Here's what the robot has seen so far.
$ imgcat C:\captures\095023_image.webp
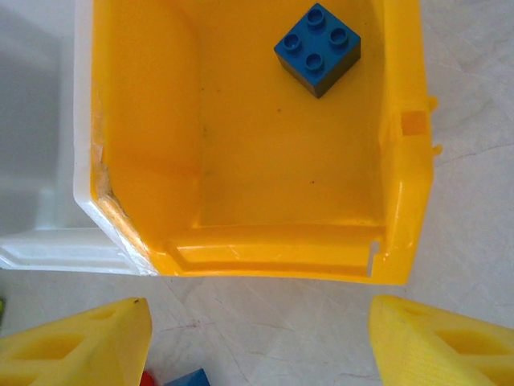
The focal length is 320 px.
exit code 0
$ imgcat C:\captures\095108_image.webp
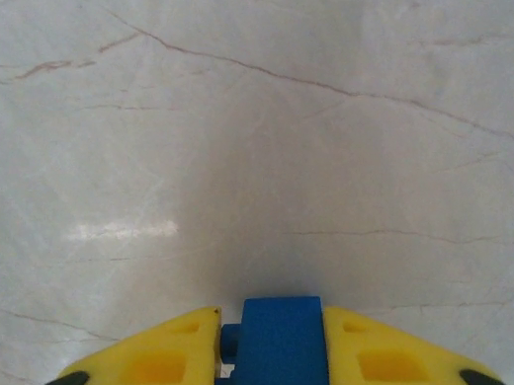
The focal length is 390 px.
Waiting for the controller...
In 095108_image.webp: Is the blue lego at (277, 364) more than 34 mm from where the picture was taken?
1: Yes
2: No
1
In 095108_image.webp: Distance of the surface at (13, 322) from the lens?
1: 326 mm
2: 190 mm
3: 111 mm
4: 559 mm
3
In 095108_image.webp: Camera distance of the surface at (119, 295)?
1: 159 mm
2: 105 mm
2
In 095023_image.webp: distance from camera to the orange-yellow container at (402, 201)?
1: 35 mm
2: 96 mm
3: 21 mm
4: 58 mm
2
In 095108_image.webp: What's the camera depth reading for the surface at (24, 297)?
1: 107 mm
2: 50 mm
1
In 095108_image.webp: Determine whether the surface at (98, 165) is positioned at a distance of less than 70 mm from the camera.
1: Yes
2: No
2
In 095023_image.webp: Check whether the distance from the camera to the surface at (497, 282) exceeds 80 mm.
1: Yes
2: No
1
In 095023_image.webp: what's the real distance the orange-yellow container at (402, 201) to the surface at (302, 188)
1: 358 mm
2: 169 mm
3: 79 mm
3
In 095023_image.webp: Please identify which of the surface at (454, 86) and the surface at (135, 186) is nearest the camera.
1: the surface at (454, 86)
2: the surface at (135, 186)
2
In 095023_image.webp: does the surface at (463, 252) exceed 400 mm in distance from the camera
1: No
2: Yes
1
